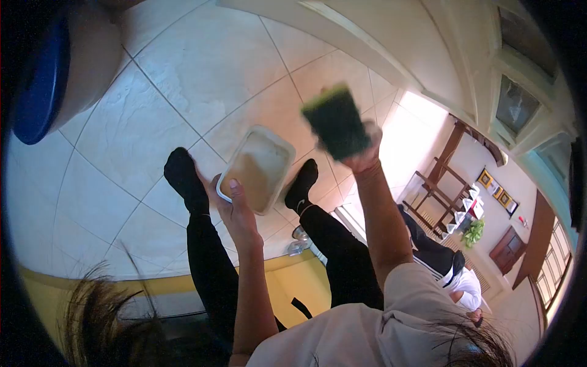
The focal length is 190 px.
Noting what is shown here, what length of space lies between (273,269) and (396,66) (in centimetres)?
116.4

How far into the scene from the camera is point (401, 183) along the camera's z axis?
61.37 inches

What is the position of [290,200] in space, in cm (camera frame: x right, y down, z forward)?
(-2.5, 6.7, 80.0)

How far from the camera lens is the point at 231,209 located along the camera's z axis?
0.851 feet

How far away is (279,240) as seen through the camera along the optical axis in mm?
1041

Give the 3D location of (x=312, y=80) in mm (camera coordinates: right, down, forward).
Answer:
(54, -337, 540)

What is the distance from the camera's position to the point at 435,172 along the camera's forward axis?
1734mm

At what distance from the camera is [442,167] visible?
5.427 feet

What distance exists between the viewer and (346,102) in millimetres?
208

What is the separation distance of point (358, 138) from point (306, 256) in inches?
42.30

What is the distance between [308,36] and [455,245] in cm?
262.6

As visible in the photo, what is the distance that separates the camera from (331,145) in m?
0.262

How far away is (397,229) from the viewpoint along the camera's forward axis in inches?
11.72

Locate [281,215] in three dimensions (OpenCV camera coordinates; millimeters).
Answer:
(-68, 145, 896)

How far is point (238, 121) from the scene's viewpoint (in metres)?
0.516
